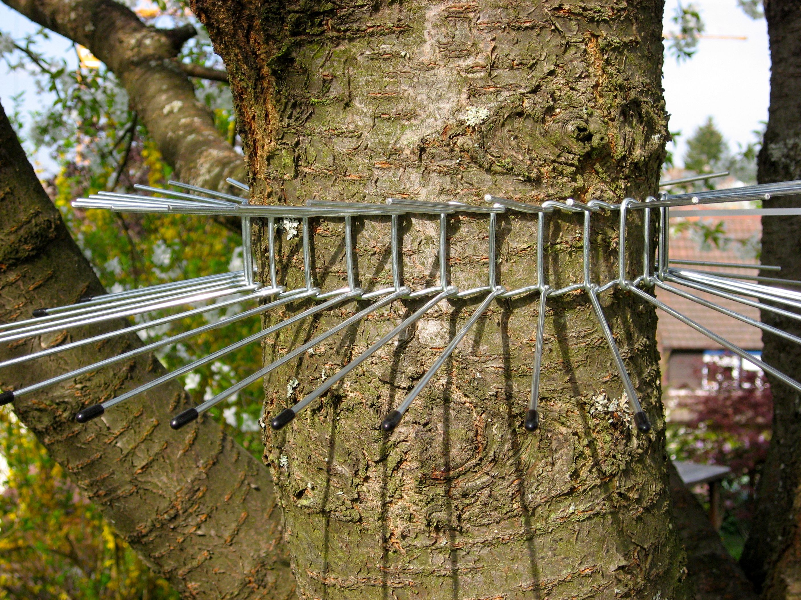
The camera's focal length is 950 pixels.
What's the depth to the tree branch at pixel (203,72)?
About 107.9 centimeters.

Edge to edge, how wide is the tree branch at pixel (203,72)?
About 1.4 centimeters.

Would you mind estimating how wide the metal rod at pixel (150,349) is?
About 0.4 centimeters.

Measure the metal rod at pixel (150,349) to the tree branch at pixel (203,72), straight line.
About 65.3 centimeters.

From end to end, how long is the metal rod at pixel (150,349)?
About 15.4 centimeters.

